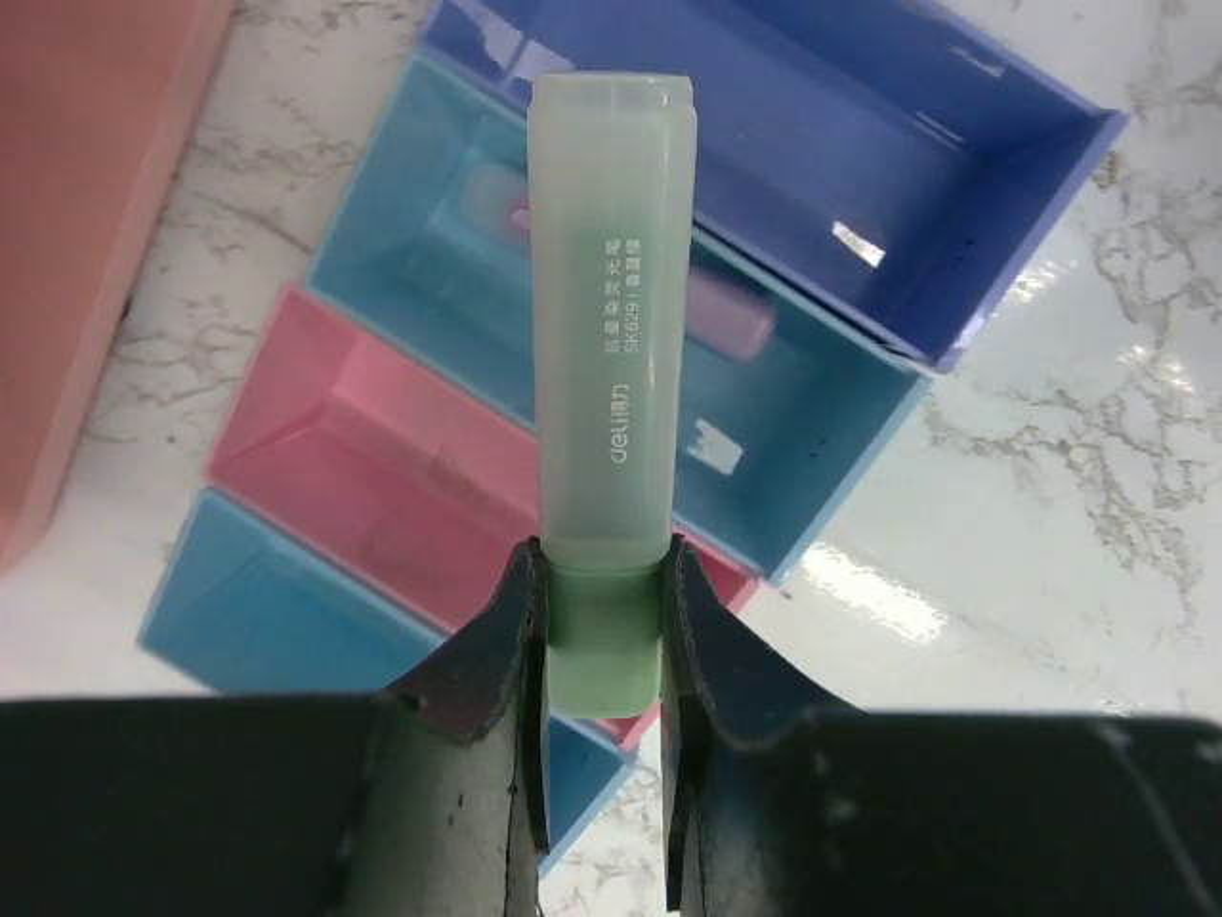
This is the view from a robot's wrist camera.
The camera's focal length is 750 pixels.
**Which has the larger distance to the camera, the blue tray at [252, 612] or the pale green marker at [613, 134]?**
The blue tray is the more distant one.

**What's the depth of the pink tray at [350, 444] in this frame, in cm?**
That's 30.5 centimeters.

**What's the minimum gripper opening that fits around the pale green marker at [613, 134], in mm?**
Probably around 22 millimeters.

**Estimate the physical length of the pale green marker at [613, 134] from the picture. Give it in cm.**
Roughly 9.6 centimeters at its longest.

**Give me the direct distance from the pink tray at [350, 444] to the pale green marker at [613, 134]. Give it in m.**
Approximately 0.236 meters.

